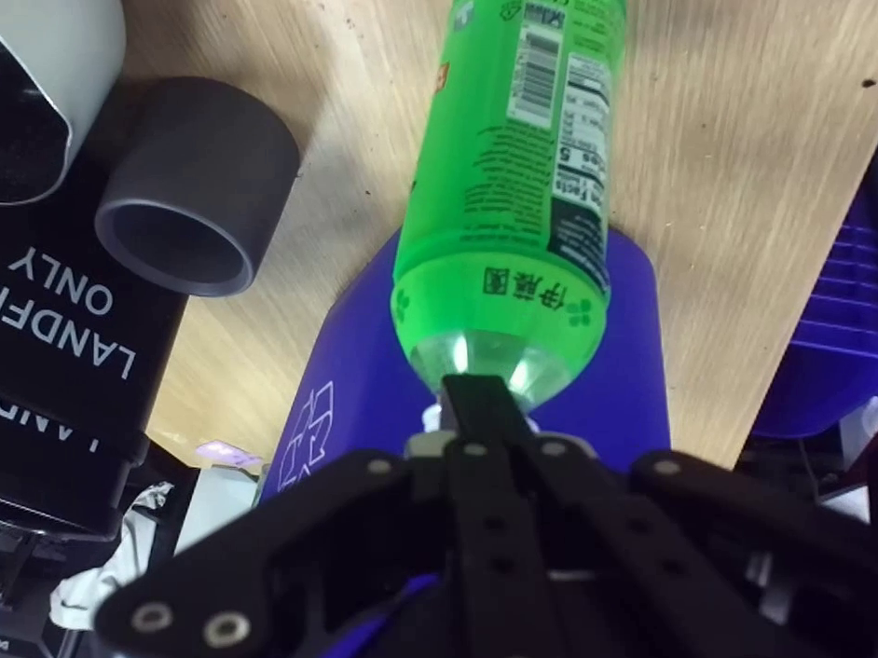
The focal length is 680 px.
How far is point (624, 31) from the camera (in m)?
0.255
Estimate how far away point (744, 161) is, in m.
0.315
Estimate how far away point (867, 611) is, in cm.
9.6
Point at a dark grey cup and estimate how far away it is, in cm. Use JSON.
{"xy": [201, 168], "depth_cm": 33.1}
